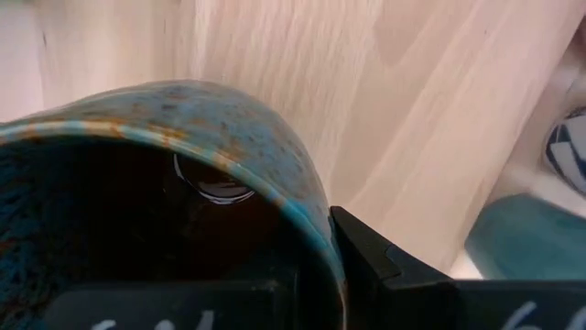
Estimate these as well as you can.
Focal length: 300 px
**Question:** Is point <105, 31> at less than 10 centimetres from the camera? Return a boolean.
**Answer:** false

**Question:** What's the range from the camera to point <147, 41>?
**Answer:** 20.1 centimetres

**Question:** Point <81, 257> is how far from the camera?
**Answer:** 12.1 centimetres

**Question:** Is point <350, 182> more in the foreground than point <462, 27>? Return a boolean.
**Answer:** false

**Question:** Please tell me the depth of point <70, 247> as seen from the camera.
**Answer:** 11.6 centimetres

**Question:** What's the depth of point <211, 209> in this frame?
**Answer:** 17.3 centimetres

